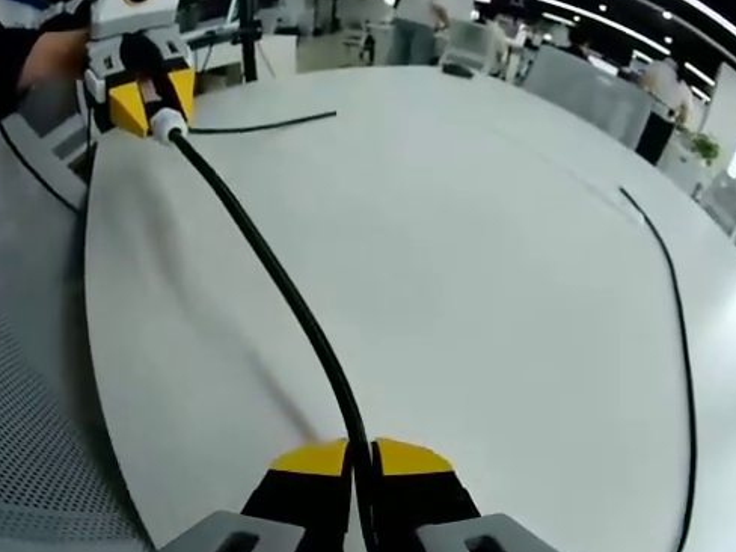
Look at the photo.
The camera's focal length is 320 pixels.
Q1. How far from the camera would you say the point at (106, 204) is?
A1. 25.5 centimeters

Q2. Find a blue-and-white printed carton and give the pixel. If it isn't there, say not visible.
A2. not visible

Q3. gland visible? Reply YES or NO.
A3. YES

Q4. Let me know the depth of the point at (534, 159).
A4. 40.0 centimeters

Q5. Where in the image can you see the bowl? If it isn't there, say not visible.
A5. not visible

